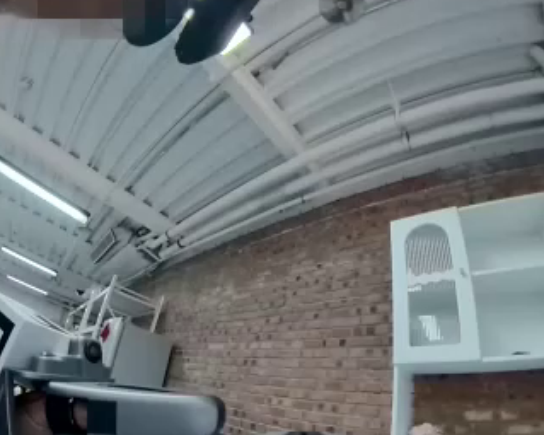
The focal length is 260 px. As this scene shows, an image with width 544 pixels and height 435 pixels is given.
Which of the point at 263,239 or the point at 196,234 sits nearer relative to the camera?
the point at 263,239

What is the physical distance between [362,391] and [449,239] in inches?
34.32

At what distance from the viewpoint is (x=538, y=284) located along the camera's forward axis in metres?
0.72

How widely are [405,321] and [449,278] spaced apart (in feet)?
0.81

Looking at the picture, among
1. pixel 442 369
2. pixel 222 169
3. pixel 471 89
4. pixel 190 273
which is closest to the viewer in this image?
pixel 442 369

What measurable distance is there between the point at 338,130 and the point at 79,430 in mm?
2249

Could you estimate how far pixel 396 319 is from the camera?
0.87m

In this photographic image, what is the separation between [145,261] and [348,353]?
3.63 meters

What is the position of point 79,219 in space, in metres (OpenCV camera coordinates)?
(-2.532, -0.115, 3.135)

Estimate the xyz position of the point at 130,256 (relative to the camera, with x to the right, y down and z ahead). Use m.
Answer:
(-2.275, 0.524, 3.939)

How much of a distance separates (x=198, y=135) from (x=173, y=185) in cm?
84.6

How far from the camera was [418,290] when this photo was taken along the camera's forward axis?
891mm

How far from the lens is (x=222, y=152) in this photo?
2614 millimetres

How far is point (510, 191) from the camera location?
1.20 m

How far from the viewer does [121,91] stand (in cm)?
228.2

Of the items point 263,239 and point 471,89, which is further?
point 263,239

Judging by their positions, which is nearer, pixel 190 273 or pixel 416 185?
pixel 416 185

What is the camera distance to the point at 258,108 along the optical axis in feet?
6.29

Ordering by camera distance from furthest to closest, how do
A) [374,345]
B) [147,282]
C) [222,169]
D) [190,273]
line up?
1. [147,282]
2. [190,273]
3. [222,169]
4. [374,345]

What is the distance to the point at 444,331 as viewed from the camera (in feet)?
2.38

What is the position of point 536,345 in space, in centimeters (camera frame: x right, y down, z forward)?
(106.6, 43.4, 63.0)

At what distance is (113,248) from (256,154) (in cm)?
300.5

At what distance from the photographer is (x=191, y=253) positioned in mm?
3377
